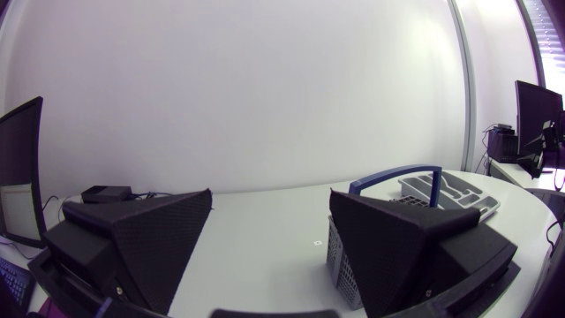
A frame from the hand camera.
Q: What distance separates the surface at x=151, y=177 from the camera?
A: Around 726 millimeters
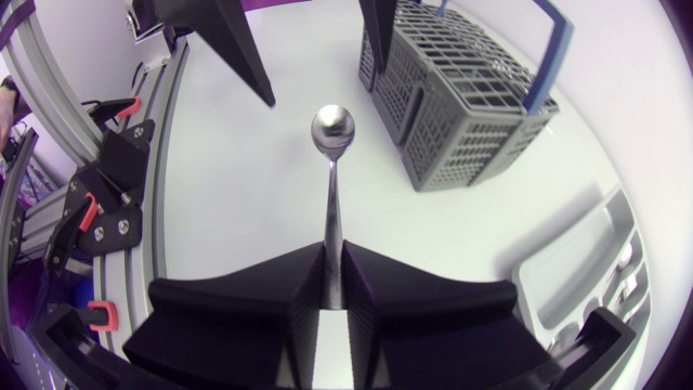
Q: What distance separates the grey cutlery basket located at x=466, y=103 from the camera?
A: Around 141 millimeters
